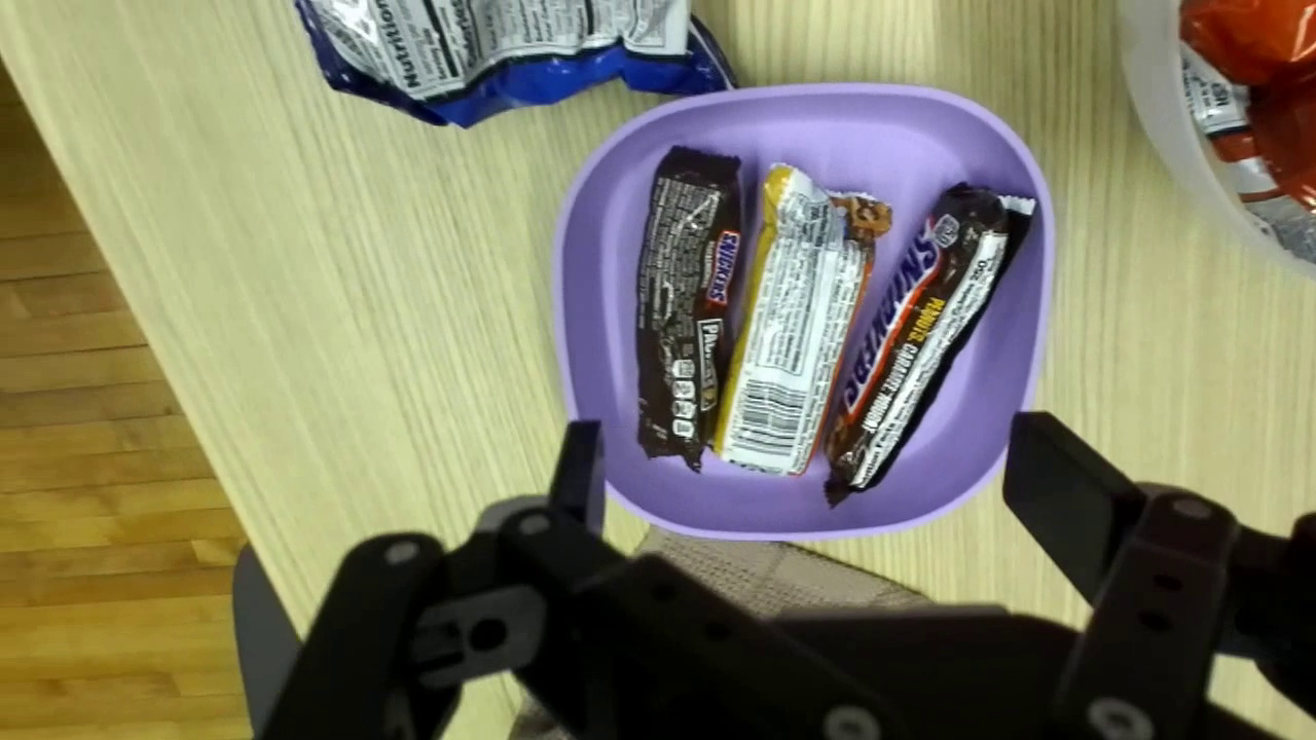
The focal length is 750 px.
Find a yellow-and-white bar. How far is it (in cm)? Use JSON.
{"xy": [797, 330], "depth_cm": 28.5}
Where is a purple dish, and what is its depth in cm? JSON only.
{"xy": [741, 503], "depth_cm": 33.6}
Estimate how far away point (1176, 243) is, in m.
0.299
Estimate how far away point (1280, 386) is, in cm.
32.3
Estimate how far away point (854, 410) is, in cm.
30.1
